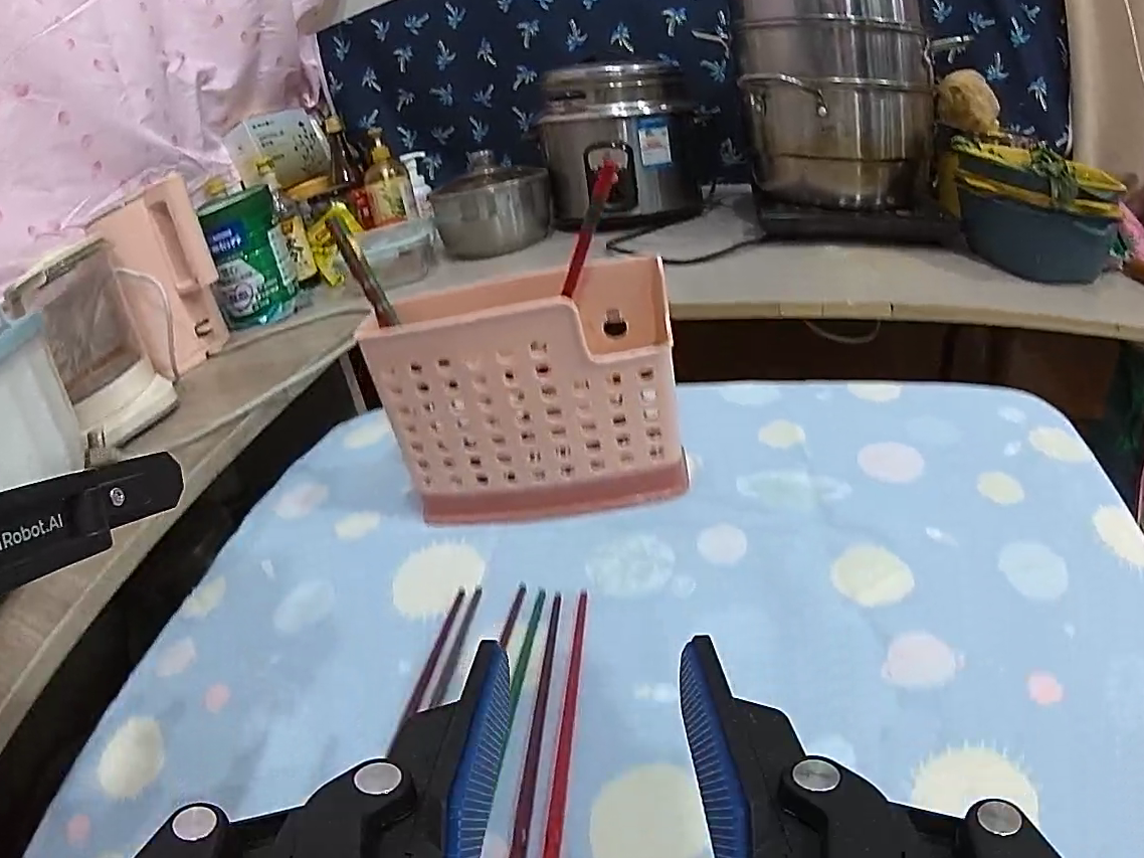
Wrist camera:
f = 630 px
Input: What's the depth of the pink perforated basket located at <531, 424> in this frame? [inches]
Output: 14.6 in from the camera.
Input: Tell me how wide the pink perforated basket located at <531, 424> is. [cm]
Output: Approximately 18.0 cm.
